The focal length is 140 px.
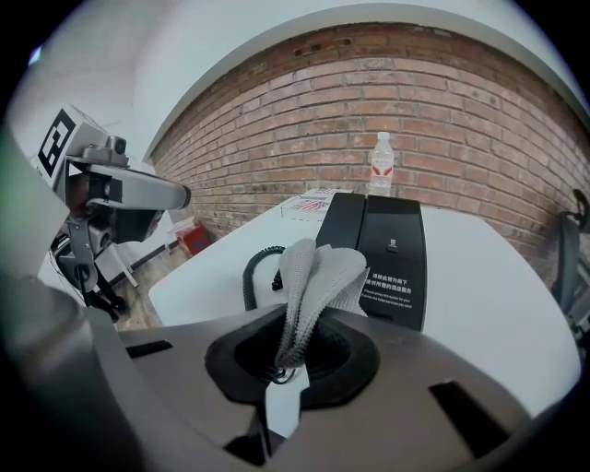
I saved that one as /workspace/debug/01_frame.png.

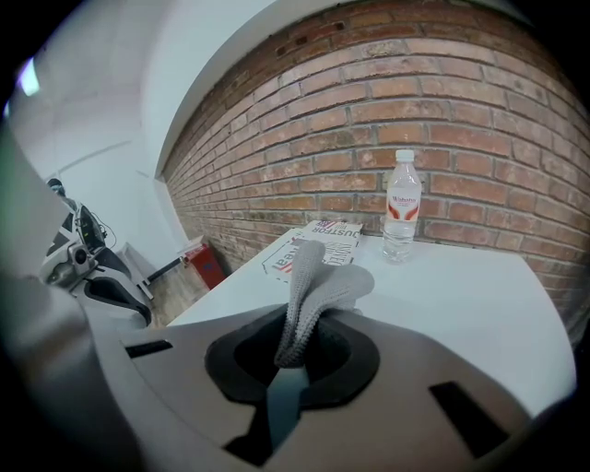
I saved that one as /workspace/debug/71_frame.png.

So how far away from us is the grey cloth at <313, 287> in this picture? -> The depth is 10.0 centimeters.
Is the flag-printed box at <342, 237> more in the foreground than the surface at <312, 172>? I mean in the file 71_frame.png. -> yes
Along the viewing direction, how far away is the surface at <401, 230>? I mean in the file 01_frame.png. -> It's roughly 13.4 centimeters from the lens.
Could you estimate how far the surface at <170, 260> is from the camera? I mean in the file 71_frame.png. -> I'd estimate 195.3 centimeters.
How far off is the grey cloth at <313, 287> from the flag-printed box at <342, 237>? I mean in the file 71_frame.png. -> approx 27.2 centimeters
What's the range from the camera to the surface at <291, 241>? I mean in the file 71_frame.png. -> Approximately 38.0 centimeters.
